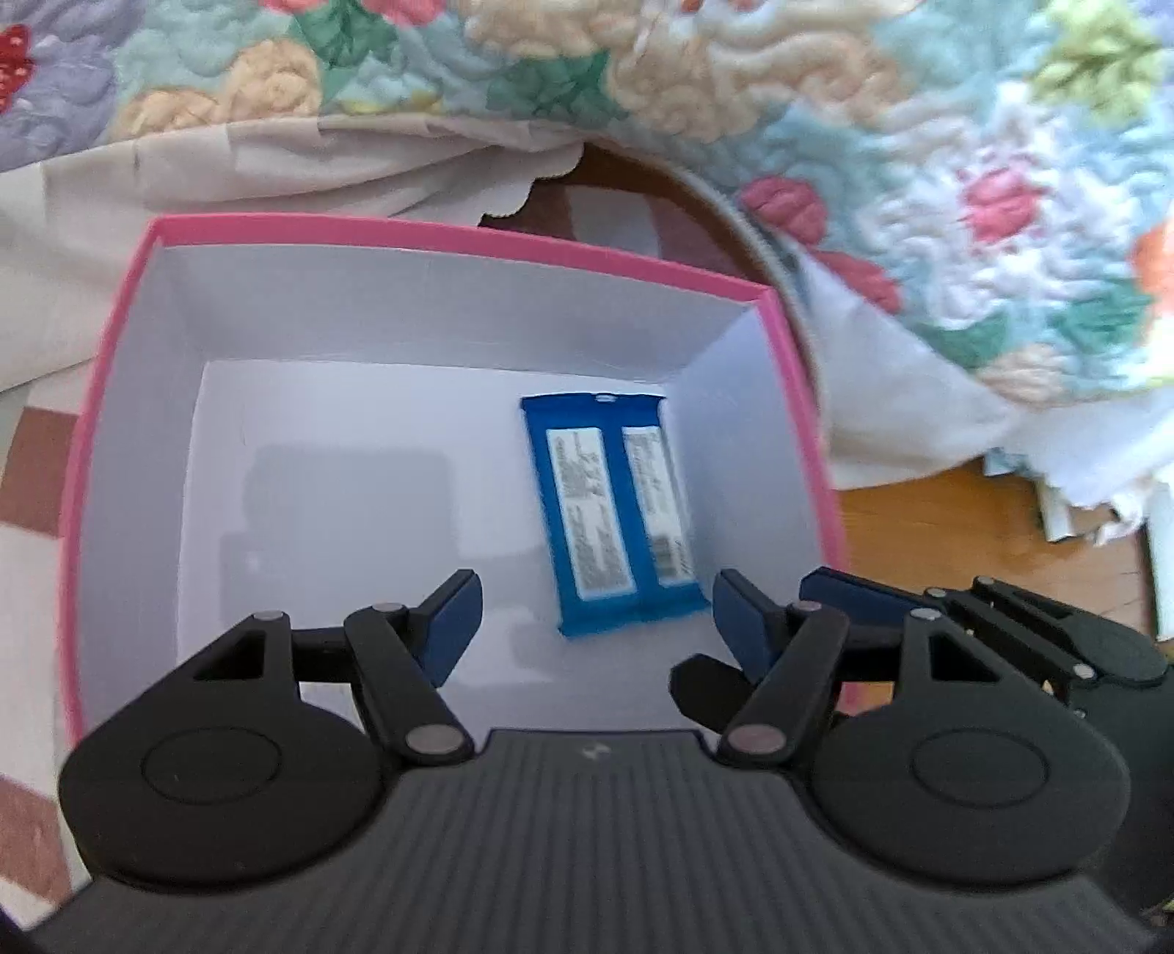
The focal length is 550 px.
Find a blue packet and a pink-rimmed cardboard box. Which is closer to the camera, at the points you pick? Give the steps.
Blue packet: at (621, 555), depth ≈ 27.1 cm
Pink-rimmed cardboard box: at (299, 432), depth ≈ 24.4 cm
Comparison: 24.4 < 27.1
Answer: pink-rimmed cardboard box
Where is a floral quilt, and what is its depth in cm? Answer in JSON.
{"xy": [976, 160], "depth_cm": 15.7}
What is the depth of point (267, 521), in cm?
22.3
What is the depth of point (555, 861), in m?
0.042
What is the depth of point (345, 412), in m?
0.256
